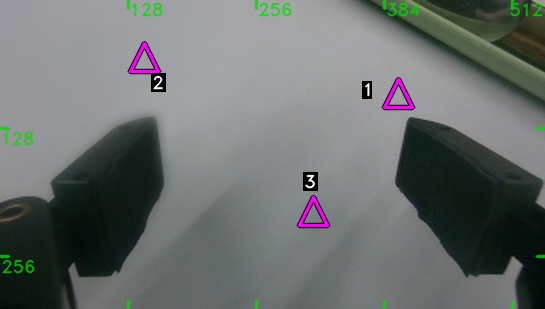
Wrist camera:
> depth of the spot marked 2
0.153 m.
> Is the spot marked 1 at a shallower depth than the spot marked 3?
no
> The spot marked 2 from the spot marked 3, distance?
My estimate is 0.111 m.
